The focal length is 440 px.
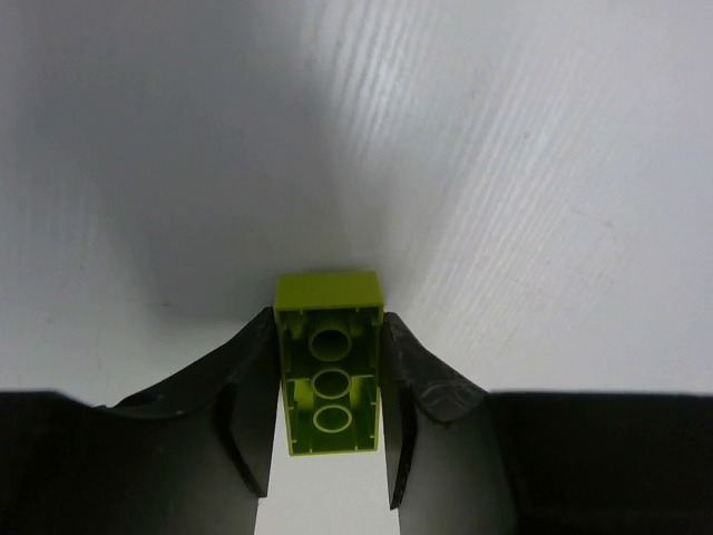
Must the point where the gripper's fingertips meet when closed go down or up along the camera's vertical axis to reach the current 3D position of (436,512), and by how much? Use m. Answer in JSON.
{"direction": "down", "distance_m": 0.019}

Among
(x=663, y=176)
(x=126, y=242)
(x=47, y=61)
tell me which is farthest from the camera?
(x=663, y=176)

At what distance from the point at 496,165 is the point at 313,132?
0.058 metres

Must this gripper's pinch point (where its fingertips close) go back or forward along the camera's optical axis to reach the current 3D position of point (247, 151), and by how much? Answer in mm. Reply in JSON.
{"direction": "back", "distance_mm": 28}

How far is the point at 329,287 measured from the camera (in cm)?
13.7

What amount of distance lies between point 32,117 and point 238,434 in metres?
0.094

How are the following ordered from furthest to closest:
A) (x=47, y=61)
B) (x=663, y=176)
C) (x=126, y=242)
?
1. (x=663, y=176)
2. (x=126, y=242)
3. (x=47, y=61)

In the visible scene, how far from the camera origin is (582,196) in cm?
14.8

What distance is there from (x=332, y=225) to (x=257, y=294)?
0.113 feet

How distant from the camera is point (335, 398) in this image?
5.64 inches

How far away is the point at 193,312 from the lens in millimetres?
145

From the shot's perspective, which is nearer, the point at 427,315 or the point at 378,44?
the point at 378,44

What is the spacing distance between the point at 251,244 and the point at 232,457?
2.77 inches

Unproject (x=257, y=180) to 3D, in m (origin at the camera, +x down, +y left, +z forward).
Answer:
(-0.026, 0.026, 0.126)

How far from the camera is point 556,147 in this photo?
13.7 cm

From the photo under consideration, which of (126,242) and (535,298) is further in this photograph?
(535,298)

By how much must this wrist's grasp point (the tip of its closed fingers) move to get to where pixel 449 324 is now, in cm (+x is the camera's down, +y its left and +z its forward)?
(0.4, -4.4, 1.8)

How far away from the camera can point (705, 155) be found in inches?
5.85

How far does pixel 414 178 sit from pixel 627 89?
0.070 m

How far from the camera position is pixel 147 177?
0.395 ft

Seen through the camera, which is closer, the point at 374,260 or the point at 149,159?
the point at 149,159

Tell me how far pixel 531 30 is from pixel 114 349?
161 mm

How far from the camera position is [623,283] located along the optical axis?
0.173 meters

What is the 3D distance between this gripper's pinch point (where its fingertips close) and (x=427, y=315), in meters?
0.037

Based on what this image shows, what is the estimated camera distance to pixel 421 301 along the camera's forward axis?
6.27 inches

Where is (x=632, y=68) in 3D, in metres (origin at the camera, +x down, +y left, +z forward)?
(-0.060, -0.084, 0.128)

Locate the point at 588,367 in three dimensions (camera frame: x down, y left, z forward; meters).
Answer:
(0.043, -0.108, 0.195)
